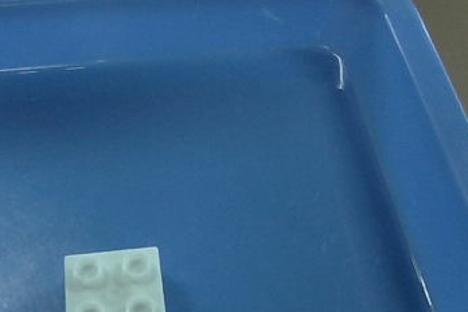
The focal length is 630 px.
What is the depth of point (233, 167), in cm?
25.6
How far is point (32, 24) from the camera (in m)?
0.268
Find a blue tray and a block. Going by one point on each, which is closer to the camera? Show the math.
Blue tray: at (257, 123), depth ≈ 26.9 cm
Block: at (113, 288), depth ≈ 20.6 cm
Compare the depths: 20.6 < 26.9
Answer: block
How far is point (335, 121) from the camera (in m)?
0.270
